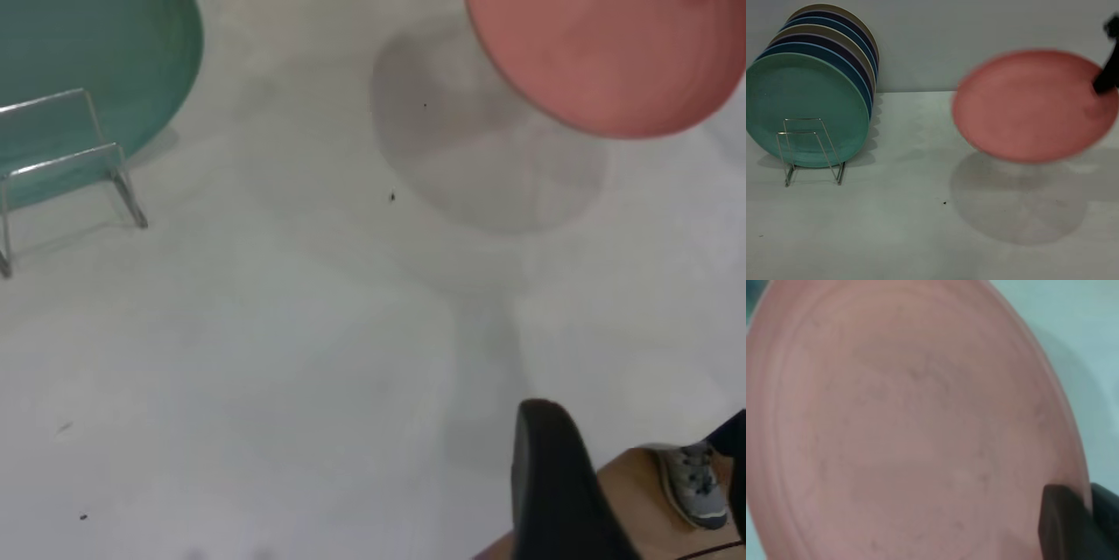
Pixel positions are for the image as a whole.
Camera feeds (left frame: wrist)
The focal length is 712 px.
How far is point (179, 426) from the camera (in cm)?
42.2
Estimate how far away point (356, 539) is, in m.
0.431
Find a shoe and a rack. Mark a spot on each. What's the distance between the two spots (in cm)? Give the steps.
Shoe: at (693, 486), depth ≈ 151.1 cm
Rack: at (127, 199), depth ≈ 46.3 cm
Gap across the image ≈ 94.5 cm
Depth gap = 151.1 − 46.3 = 104.8 cm
Distance = √(gap across the image² + depth gap²) = √(94.5² + 104.8²) = 141.1 cm
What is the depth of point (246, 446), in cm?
43.1
